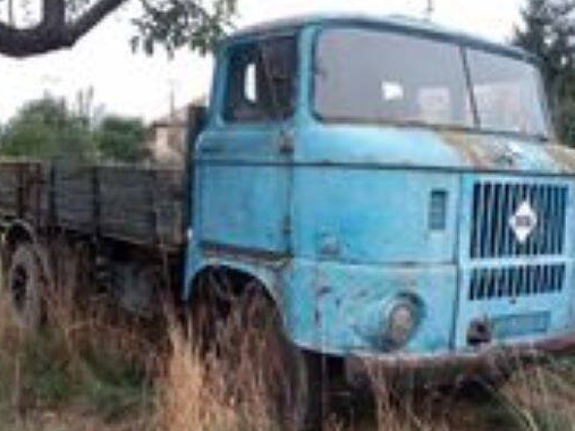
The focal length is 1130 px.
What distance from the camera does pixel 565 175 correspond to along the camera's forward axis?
656cm

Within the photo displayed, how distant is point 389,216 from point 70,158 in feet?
16.3

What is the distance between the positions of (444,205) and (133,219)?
2.87m

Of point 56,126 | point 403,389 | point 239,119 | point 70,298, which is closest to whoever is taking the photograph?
point 403,389

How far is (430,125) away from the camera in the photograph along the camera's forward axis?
6.40m

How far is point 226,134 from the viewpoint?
6.94 meters

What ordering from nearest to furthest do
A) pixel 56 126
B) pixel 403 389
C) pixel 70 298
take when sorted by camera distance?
pixel 403 389 < pixel 70 298 < pixel 56 126

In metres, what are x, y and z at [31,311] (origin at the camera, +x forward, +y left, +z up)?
(9.32, 2.12, -0.79)

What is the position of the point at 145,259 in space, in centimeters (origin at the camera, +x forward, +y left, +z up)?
(822, 103, -32)

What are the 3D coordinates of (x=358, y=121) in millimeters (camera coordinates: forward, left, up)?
(6195, -390, 511)

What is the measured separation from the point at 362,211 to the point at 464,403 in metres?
2.05

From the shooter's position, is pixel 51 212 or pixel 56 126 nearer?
pixel 51 212

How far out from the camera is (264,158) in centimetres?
646

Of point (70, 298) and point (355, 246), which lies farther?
point (70, 298)

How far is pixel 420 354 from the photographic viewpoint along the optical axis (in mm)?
5741

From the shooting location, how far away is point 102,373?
8.00m

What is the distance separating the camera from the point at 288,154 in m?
6.23

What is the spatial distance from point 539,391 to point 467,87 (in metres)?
1.94

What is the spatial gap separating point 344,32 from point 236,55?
0.91m

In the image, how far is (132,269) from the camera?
852cm

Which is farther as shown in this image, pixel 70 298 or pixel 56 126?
pixel 56 126

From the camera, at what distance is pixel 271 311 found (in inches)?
251

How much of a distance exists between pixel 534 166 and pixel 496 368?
1170 millimetres
